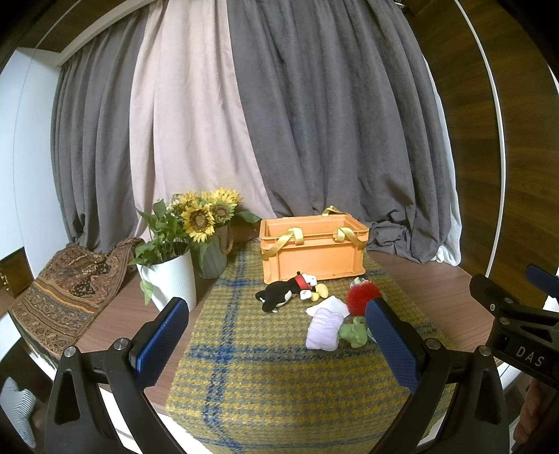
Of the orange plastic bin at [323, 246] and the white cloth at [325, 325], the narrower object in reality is the white cloth.
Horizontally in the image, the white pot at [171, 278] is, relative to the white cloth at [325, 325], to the left.
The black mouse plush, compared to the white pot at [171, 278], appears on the right side in the image.
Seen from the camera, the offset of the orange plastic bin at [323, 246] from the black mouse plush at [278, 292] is 11.6 centimeters to the right, 9.8 centimeters up and 8.0 centimeters forward.
